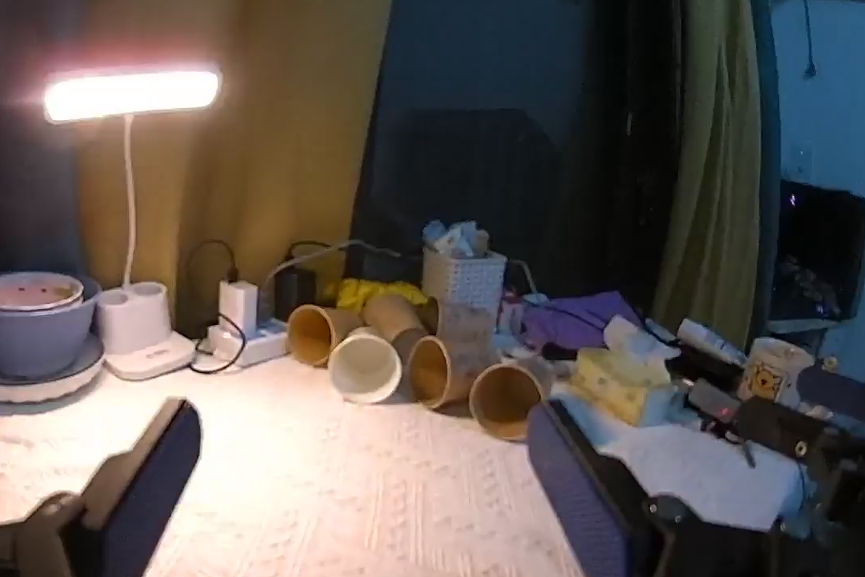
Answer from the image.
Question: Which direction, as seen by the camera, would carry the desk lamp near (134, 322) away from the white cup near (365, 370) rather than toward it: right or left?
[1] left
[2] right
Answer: 1

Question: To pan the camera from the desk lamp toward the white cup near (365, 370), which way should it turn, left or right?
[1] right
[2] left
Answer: 1

